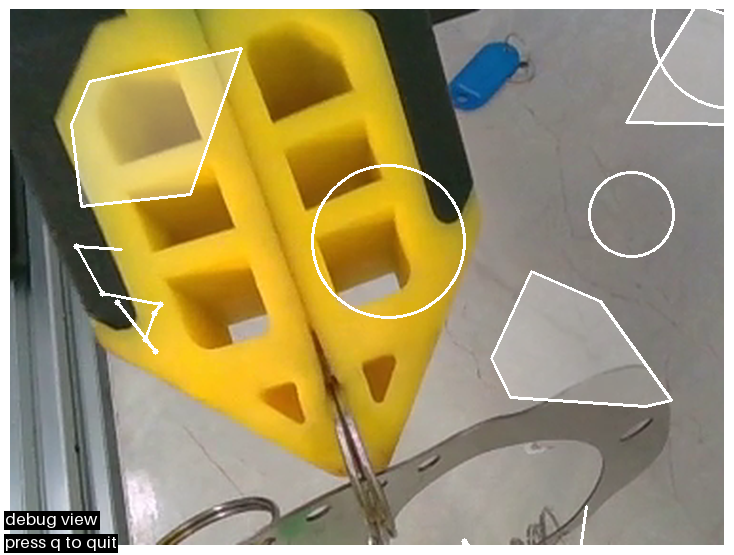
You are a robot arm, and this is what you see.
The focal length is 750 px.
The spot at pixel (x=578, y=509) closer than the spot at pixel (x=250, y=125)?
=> No
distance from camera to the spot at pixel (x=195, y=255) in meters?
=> 0.093 metres
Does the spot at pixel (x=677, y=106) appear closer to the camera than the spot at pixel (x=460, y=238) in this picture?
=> No
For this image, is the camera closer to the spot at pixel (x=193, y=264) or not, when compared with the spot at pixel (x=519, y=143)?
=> Yes
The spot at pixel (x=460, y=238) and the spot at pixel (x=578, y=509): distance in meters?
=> 0.209 metres
